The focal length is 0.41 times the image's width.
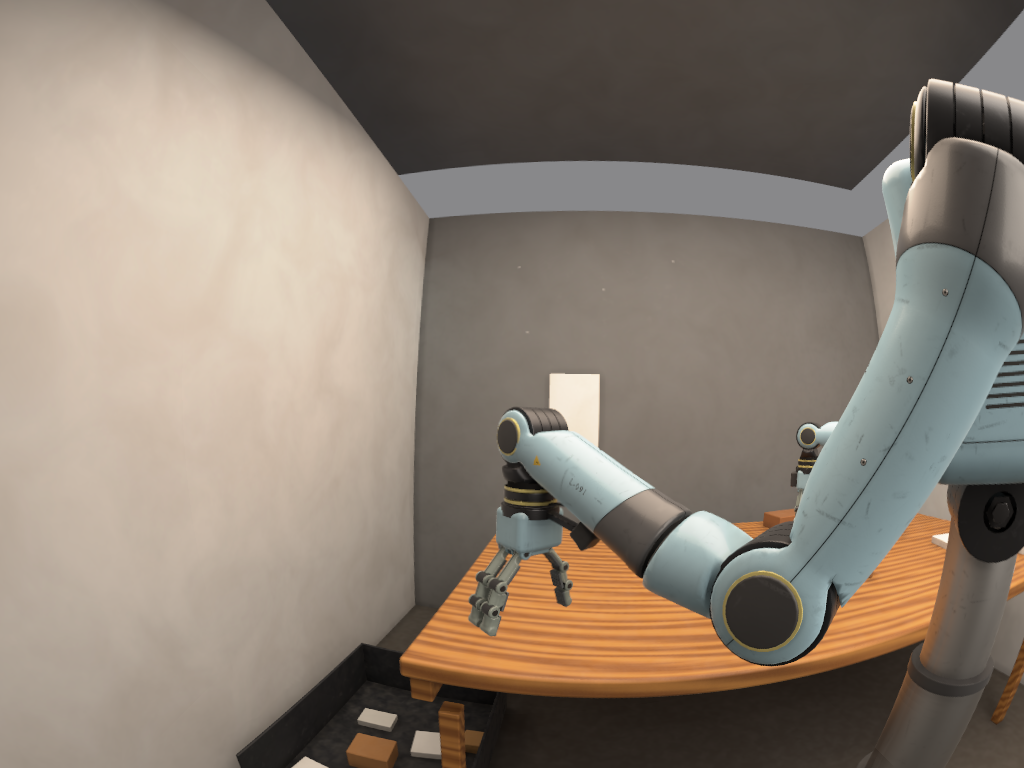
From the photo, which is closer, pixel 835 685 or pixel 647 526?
pixel 647 526

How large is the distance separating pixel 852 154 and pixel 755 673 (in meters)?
3.220

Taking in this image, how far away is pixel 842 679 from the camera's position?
118.7 centimetres

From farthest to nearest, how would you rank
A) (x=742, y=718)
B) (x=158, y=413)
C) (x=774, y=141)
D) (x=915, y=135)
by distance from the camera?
1. (x=774, y=141)
2. (x=742, y=718)
3. (x=158, y=413)
4. (x=915, y=135)

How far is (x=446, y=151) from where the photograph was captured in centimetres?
262.7

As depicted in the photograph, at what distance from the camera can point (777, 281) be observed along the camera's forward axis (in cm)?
230.1

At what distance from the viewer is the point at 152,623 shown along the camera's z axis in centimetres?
64.8

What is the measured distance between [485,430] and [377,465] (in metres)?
0.709

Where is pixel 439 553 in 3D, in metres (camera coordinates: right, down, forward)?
(-0.455, 1.063, 2.461)

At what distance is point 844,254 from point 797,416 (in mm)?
1264

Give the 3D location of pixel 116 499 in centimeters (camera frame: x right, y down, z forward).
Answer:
(-89.5, 26.1, 62.3)

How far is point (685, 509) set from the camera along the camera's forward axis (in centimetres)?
32.3

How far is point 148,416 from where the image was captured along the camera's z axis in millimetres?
742

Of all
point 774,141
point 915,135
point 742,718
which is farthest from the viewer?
point 774,141

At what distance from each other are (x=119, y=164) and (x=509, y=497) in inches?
43.08

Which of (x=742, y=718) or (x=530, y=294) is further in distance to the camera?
(x=530, y=294)

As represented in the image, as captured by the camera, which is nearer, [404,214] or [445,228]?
[404,214]

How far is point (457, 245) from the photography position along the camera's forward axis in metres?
2.634

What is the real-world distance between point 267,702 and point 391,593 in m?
1.143

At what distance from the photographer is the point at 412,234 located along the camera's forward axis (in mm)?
2414

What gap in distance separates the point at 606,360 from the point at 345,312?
147.6 cm

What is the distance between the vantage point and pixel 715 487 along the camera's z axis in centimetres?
225.5

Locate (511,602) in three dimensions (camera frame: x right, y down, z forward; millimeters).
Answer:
(-1, 588, 1025)
